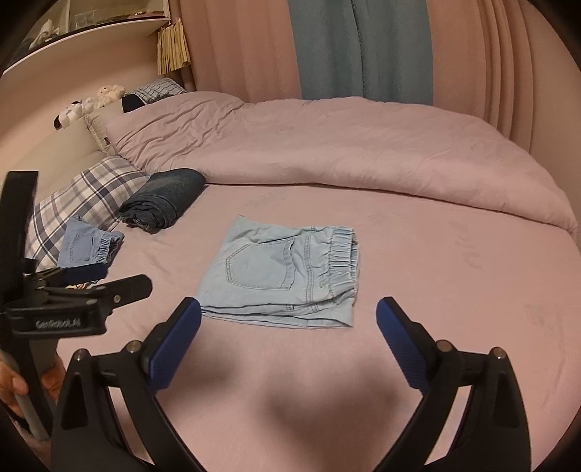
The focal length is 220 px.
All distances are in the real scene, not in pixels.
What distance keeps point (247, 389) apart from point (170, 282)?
264mm

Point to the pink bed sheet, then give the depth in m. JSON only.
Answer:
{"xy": [454, 290], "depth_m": 0.279}

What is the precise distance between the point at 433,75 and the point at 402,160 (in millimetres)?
862

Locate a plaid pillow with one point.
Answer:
(80, 199)

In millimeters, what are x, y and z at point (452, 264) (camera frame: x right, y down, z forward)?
(283, 49, 315)

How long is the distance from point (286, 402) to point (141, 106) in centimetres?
140.2

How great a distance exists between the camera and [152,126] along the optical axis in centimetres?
78.2

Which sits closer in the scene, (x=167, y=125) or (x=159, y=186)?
(x=159, y=186)

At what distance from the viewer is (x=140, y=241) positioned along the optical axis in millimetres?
508

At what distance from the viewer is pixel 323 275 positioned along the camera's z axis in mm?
328

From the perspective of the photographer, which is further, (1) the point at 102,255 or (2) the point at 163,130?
(2) the point at 163,130

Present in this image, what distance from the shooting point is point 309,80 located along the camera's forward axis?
1.029 m

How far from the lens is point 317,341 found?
273mm

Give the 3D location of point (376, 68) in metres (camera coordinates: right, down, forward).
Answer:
(0.444, -0.875, 0.859)

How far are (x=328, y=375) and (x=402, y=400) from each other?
0.103m

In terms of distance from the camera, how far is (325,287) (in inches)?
12.75

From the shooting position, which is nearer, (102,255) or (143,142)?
(102,255)

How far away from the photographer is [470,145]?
51.9 centimetres

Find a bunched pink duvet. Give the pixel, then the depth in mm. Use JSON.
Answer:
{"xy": [345, 145], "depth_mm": 566}

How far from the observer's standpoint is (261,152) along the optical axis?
0.617 meters
